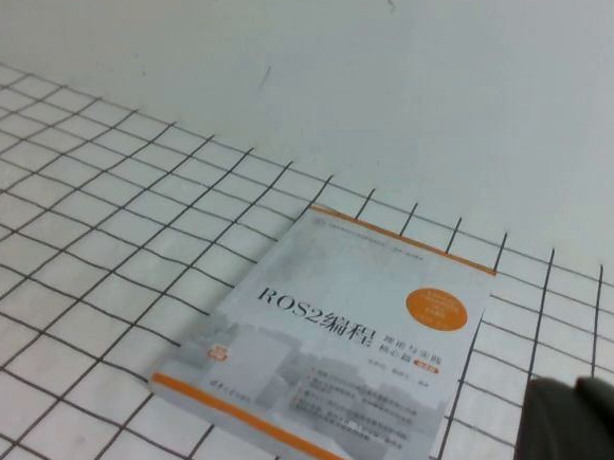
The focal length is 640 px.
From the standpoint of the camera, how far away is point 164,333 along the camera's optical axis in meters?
0.485

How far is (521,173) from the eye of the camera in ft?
2.081

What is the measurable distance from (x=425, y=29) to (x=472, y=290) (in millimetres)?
241

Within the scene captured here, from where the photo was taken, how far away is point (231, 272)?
555 mm

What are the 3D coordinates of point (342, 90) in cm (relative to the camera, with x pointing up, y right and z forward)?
(14.2, 3.6, 65.8)

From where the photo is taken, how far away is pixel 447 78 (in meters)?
0.611

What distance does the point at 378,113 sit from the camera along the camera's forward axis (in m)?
0.656

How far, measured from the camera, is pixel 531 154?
2.036ft

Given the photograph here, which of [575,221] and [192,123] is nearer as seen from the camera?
[575,221]

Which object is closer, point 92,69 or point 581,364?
point 581,364

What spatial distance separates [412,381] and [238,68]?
1.279 feet

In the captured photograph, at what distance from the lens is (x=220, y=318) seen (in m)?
0.489

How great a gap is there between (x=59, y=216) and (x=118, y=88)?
0.780 feet

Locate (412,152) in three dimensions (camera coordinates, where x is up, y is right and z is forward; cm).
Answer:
(8.0, 10.9, 66.6)

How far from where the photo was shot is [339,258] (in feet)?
1.881

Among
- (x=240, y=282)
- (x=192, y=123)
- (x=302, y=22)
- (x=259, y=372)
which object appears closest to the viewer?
(x=259, y=372)

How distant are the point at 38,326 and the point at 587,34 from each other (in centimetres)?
49.5

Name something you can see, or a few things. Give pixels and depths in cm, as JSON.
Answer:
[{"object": "book", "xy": [339, 356], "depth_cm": 47.3}]
